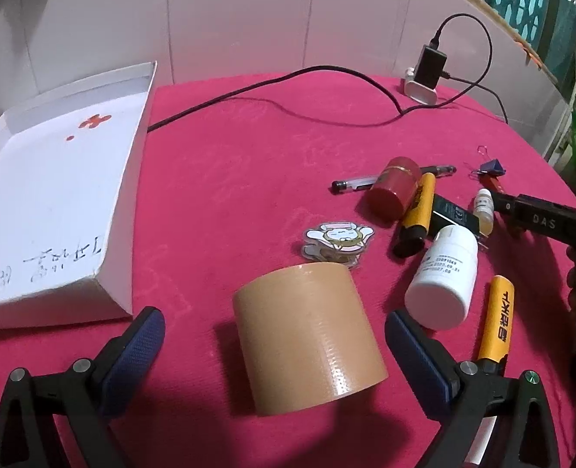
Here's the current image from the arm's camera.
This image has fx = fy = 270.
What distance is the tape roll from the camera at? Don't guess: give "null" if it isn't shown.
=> Looks like 7.9cm.
